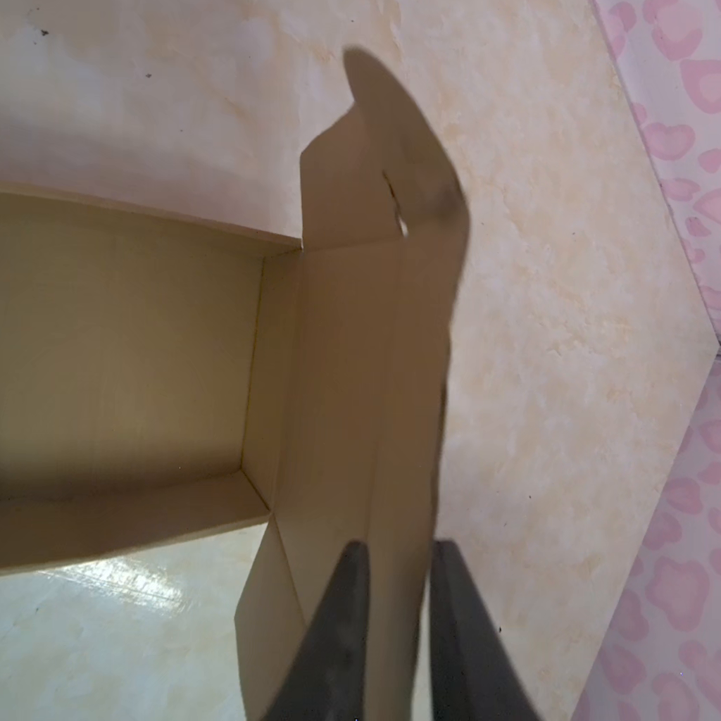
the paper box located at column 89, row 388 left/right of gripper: left
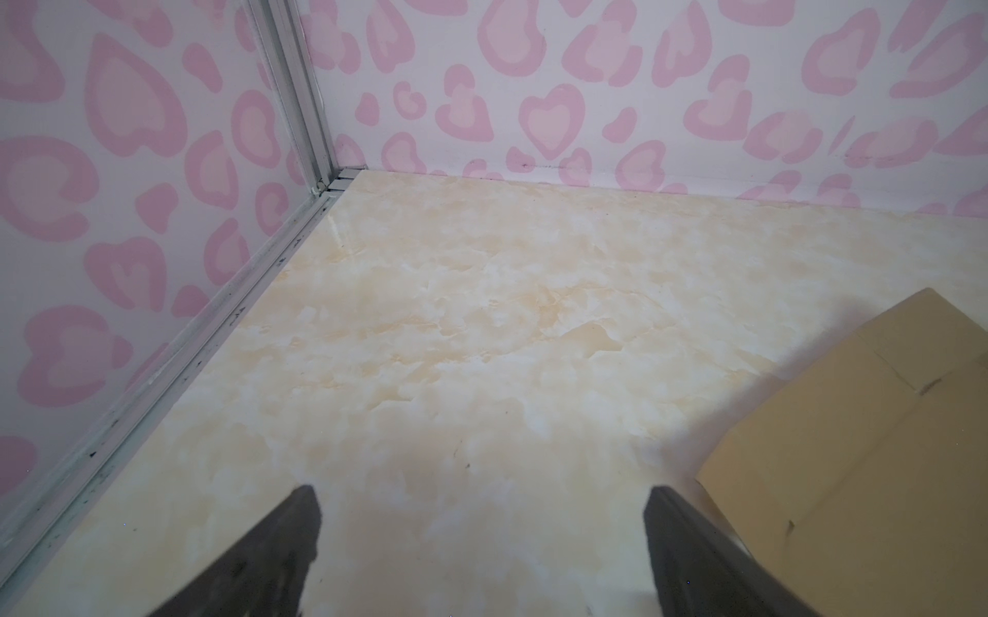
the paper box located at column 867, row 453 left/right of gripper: right
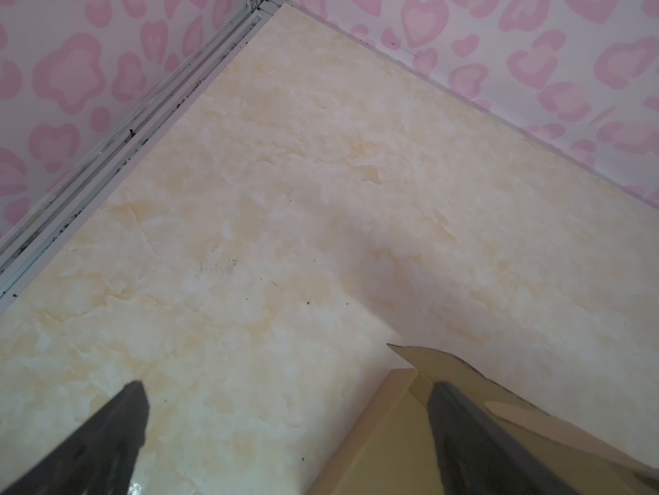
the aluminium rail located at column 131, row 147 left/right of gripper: left
